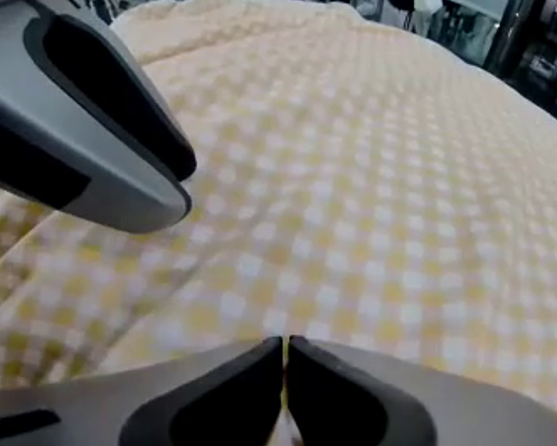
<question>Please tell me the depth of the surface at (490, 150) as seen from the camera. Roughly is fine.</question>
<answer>17 cm.</answer>
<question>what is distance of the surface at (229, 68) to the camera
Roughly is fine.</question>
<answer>24 cm.</answer>
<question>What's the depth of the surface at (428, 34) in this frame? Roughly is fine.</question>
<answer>211 cm.</answer>
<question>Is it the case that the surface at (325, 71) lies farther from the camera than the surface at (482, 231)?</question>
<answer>Yes.</answer>
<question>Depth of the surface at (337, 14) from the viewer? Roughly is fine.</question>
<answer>35 cm.</answer>
